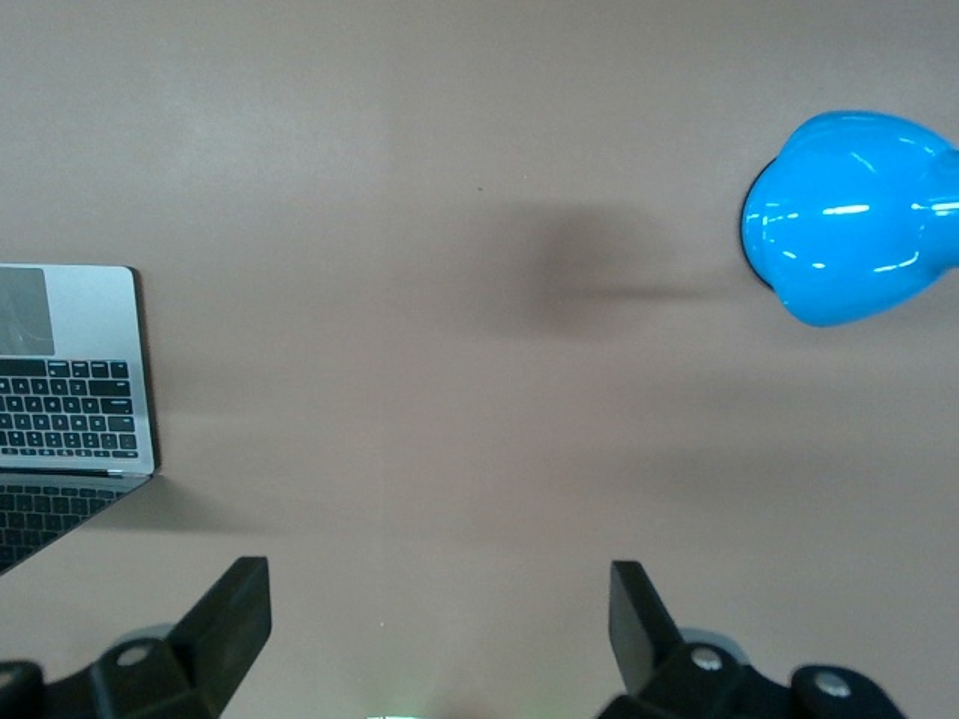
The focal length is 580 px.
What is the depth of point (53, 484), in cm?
57.0
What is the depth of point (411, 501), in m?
0.595
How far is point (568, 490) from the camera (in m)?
0.589
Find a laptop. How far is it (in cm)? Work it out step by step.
Location: (78, 427)
Edge pixels: (79, 265), (79, 523)
Apparent size = 523 − 265 = 258 px
True size ≈ 23.7 cm
Distance from the camera = focal length × true size / apparent size = 580 × 23.7 / 258 = 53.3 cm
